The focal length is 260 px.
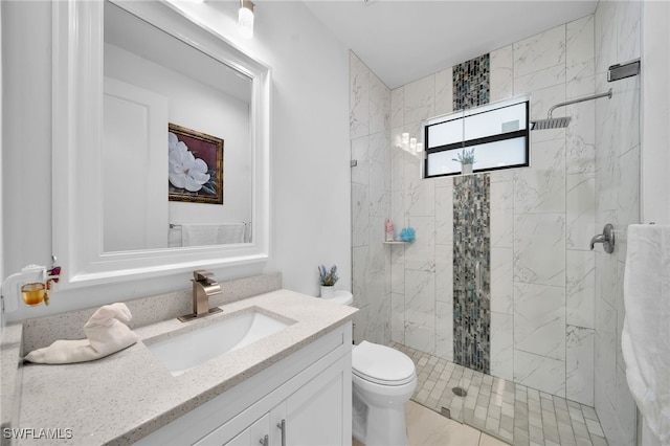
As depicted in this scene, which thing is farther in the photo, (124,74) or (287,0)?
(287,0)

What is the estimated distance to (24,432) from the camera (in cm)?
45

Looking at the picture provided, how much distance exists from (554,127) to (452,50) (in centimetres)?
106

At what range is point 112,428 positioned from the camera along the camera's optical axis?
0.47 m

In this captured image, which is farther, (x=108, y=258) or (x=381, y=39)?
(x=381, y=39)

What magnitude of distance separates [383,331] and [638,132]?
207 centimetres

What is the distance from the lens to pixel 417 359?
2.32 metres

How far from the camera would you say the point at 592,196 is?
175 cm

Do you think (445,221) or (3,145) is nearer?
(3,145)

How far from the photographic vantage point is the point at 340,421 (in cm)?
108

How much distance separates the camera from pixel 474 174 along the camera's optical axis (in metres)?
2.17

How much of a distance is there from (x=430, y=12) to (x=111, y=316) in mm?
2340

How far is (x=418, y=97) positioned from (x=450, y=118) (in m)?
0.39

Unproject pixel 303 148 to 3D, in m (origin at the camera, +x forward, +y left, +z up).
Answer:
(1.65, 0.20, 0.48)

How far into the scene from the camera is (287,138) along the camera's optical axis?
1541 millimetres

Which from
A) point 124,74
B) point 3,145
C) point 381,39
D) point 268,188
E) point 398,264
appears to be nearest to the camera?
point 3,145

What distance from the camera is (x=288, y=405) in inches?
33.1

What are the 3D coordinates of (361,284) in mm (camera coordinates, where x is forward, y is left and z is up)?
(2139, -222, -509)

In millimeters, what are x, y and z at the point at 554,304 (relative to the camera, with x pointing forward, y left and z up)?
(1880, -1604, -593)

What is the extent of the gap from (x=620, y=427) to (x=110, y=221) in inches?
97.0

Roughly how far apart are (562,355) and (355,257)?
1.64m

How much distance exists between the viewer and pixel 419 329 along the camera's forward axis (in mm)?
2424

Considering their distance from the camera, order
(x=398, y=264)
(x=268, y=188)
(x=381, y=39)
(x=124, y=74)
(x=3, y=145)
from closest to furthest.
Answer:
(x=3, y=145), (x=124, y=74), (x=268, y=188), (x=381, y=39), (x=398, y=264)
